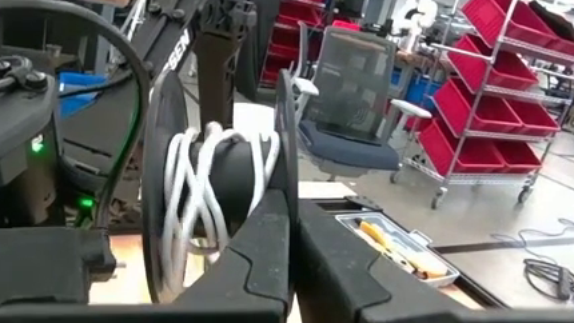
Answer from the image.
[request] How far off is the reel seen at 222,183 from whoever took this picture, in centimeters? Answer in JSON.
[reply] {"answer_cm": 12.1}
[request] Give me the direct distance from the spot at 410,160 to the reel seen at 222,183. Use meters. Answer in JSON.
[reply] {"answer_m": 3.573}
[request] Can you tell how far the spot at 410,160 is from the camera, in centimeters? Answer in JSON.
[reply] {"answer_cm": 355.3}
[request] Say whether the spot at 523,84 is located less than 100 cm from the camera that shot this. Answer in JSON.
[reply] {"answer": false}
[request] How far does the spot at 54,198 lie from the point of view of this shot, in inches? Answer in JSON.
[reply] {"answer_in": 10.2}
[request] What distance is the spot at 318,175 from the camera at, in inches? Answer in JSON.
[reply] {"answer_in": 99.3}
